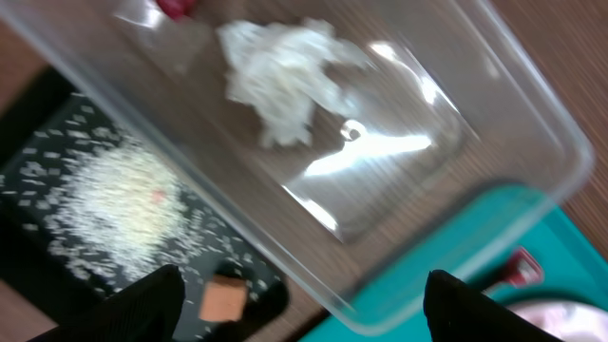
Question: Compute the depth of the spot at pixel [301, 183] in camera coordinates. Use cm. Digits only.
Answer: 28.4

Question: Next, the distance between the spot at pixel [452, 290] and the spot at pixel [157, 37]. Use cm. Digits only.
Answer: 27.4

Question: closer to camera: the spot at pixel [452, 290] or the spot at pixel [234, 214]?
Answer: spot at pixel [452, 290]

Question: Would you say the spot at pixel [90, 208] sits under 20 cm away from the camera?
Answer: nope

Question: For this image, determine the depth of the spot at pixel [108, 78]. Use cm. Digits only.
Answer: 26.0

Question: How far does the camera sit from the spot at pixel [157, 37]? Use cm. Digits only.
Answer: 25.2

Question: Work out how far the spot at pixel [254, 157] is from the camera's viewpoint. Use cm. Digits only.
Answer: 27.7

